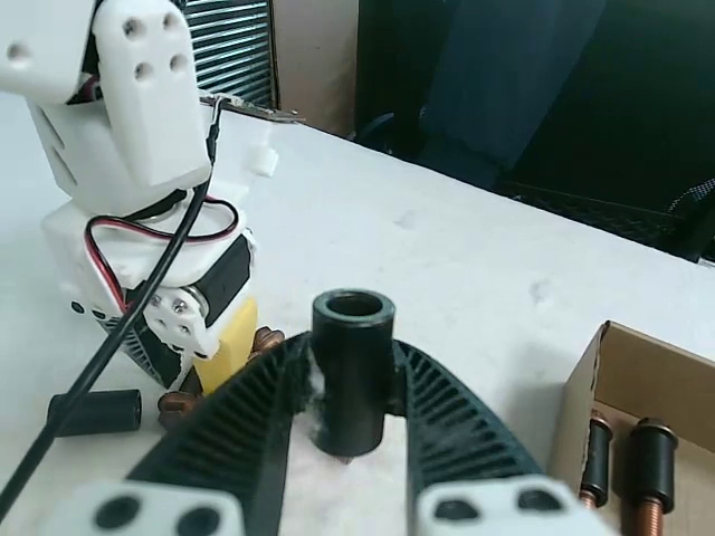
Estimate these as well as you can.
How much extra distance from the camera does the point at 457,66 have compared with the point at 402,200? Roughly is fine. The point at 457,66 is 77 millimetres farther back.
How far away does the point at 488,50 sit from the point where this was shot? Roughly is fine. 538 millimetres or so.
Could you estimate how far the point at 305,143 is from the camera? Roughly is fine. The camera is 547 millimetres from the point at 305,143.
